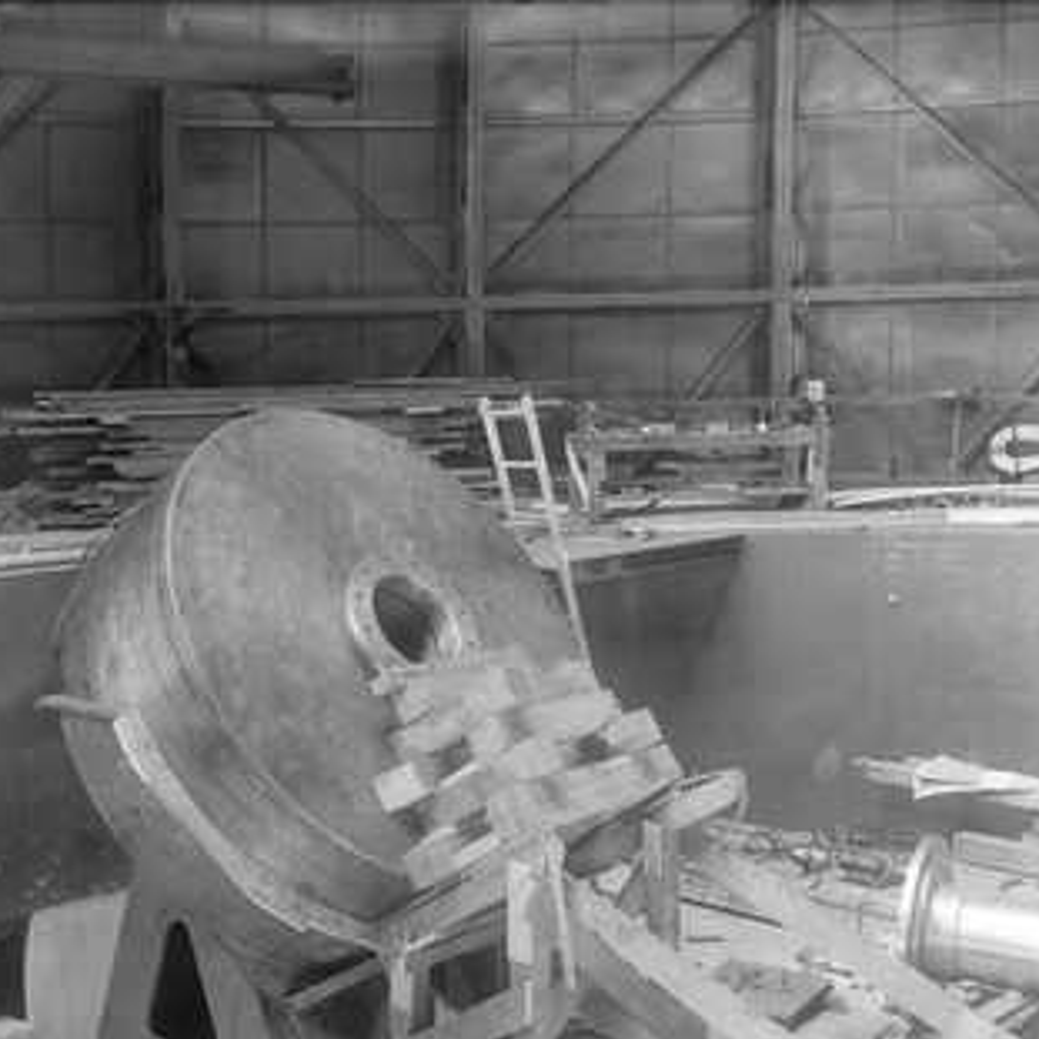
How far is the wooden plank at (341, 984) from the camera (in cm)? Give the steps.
Endpoints: (289, 1008), (382, 963)
Physical size ~ 35.0 cm
Size in the image = sqrt((382 - 289)**2 + (1008 - 963)**2) = 103 px
Focal length ~ 2010 px
Distance from the camera = focal length * physical size / size in the image = 2010 * 35.0 / 103 = 683.0 cm
